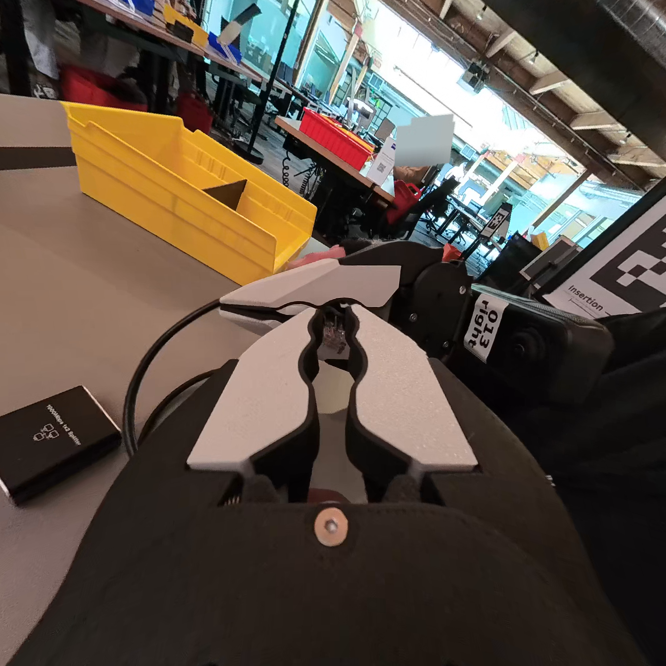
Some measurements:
Input: From this vantage point, how far off is pixel (278, 146)?
Output: Roughly 179.7 inches
Input: hey which is further back, pixel (139, 461) or pixel (522, 352)
Output: Pixel (522, 352)
Input: Need the closer of pixel (101, 477) and pixel (566, 95) to the camera.
Output: Pixel (101, 477)
Input: What's the depth of pixel (461, 651) in this frame?
Output: Roughly 1.5 inches
